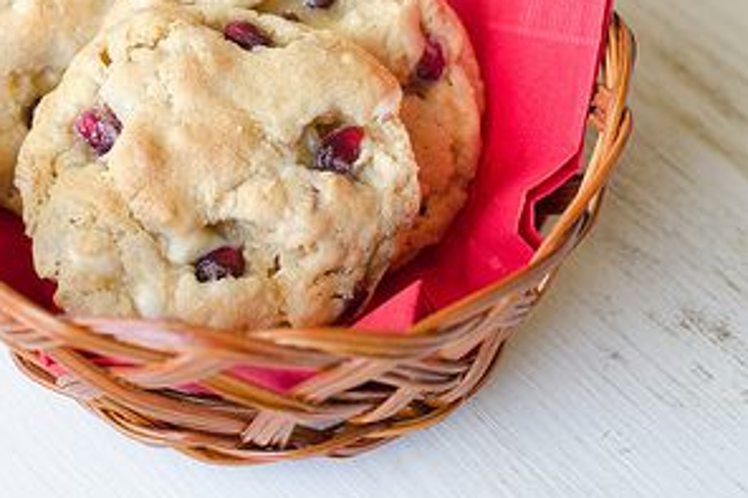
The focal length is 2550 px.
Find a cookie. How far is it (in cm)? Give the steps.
Location: (216, 170)
Opposite edges: (18, 180), (413, 165)
Size in pixels = √((413 - 18)² + (180 - 165)²) = 395 px
Physical size ≈ 7.7 cm
Depth = focal length · physical size / size in pixels = 2550 · 7.7 / 395 = 49.7 cm
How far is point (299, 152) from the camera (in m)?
0.500
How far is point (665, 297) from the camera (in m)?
0.542
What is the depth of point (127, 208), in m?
0.492
